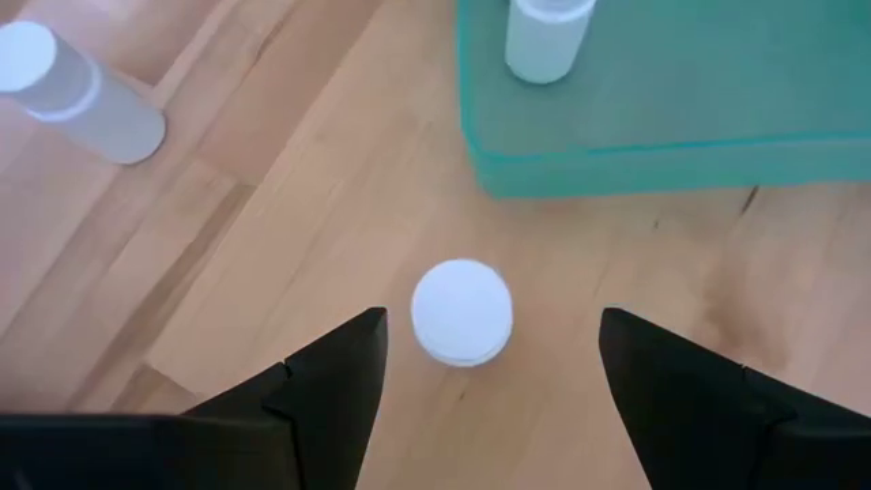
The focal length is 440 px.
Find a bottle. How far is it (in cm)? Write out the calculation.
Pixel: (463, 312)
Opposite edges: (462, 259), (462, 366)
Size in pixels = 366 - 259 = 107 px
Physical size: about 3.5 cm
Distance from the camera = focal length * physical size / size in pixels = 440 * 3.5 / 107 = 14.4 cm
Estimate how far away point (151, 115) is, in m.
0.236
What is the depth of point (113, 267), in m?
0.225
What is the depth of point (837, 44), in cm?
24.8
